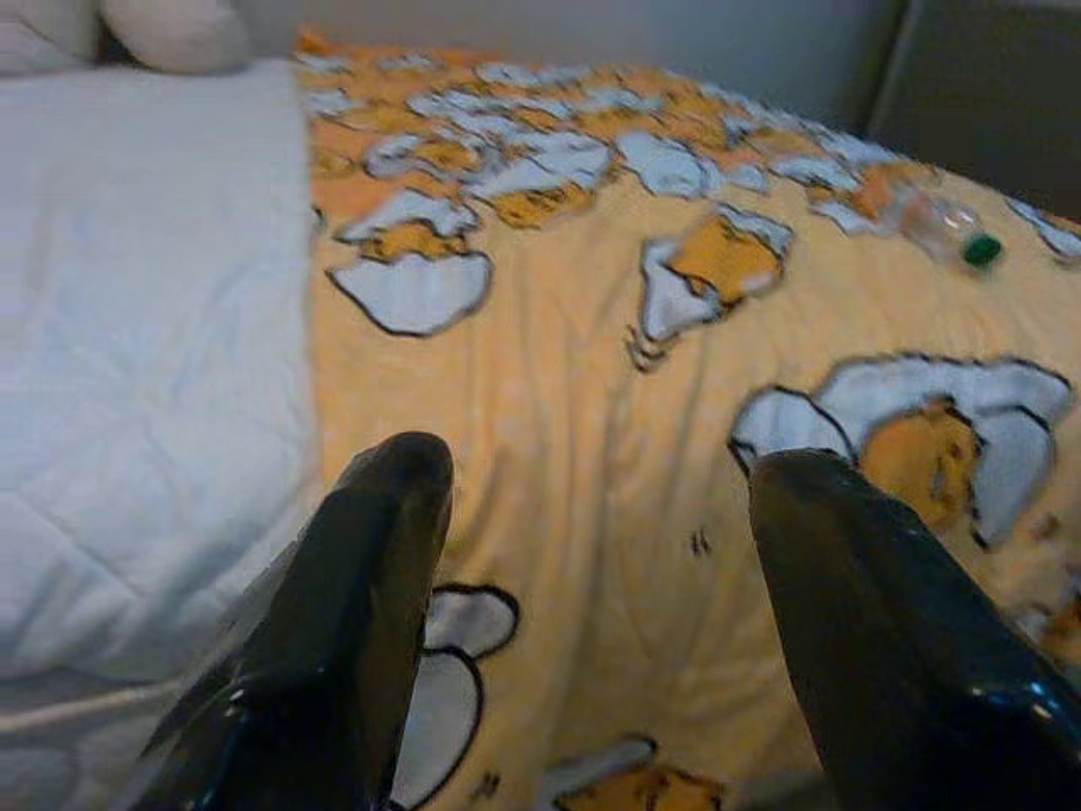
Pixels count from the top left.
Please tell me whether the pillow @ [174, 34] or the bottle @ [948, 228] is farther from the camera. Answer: the pillow
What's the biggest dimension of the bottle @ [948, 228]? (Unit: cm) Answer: 11.7 cm
